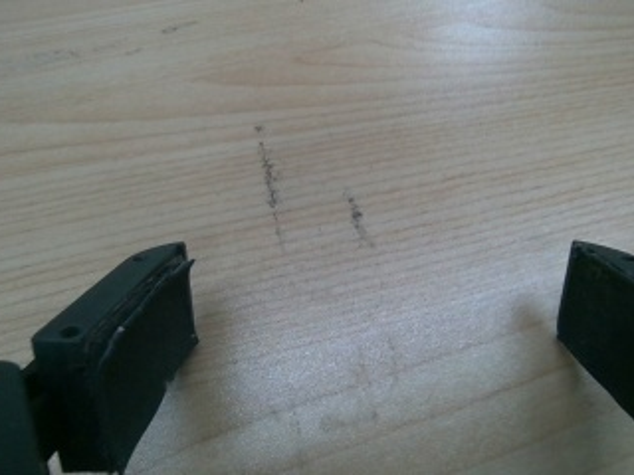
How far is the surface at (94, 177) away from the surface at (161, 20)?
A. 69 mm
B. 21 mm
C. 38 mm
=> A.
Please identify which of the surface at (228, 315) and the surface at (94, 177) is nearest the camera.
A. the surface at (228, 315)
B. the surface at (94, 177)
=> A.
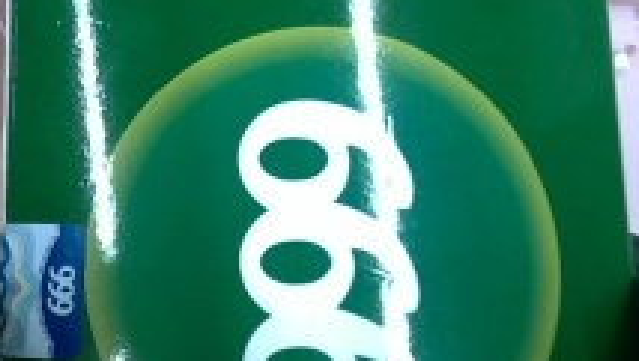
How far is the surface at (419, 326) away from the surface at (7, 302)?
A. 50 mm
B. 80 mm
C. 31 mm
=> A.
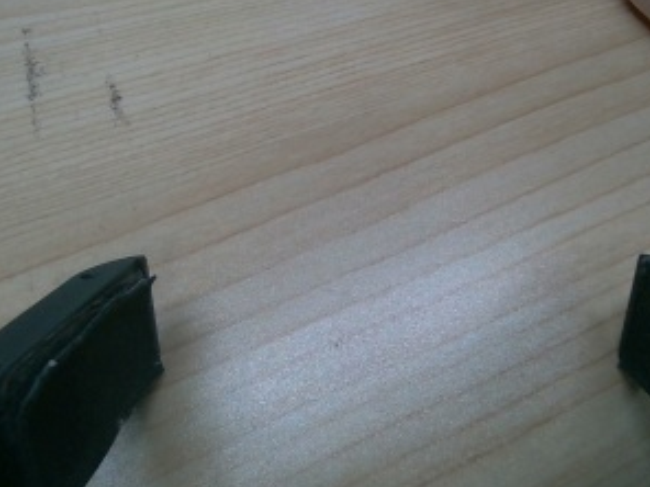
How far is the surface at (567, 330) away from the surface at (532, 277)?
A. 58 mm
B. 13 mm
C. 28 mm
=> B.
